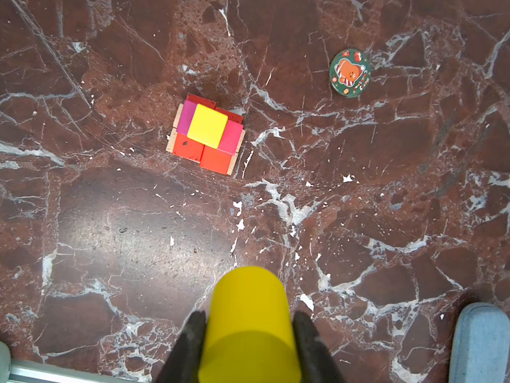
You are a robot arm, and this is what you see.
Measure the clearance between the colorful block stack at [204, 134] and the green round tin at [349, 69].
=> About 4.4in.
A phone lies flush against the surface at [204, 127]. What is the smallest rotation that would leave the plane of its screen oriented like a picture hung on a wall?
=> About 89 deg.
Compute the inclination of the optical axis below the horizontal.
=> About 74 deg.
